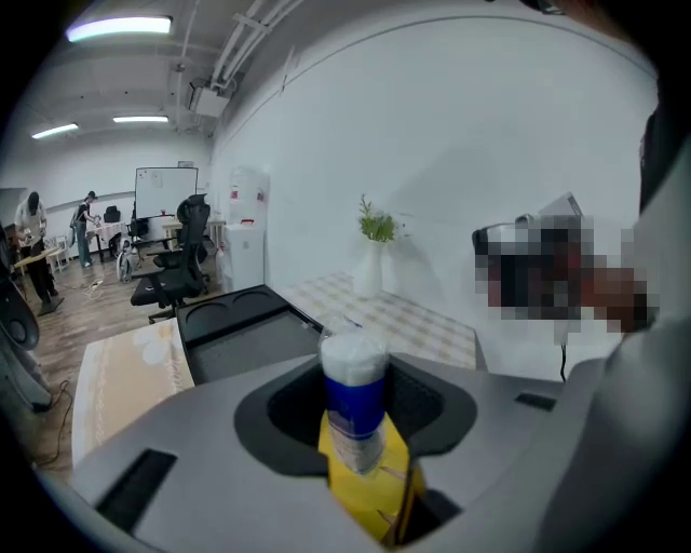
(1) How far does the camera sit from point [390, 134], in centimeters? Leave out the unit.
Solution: 52.3
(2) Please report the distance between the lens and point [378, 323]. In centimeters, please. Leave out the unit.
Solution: 44.0
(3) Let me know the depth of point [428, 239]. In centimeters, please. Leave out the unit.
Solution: 53.2
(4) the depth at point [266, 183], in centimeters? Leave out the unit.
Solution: 115.0
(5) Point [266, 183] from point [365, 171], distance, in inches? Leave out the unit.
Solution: 37.8
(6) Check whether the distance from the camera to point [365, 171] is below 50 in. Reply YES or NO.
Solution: YES.
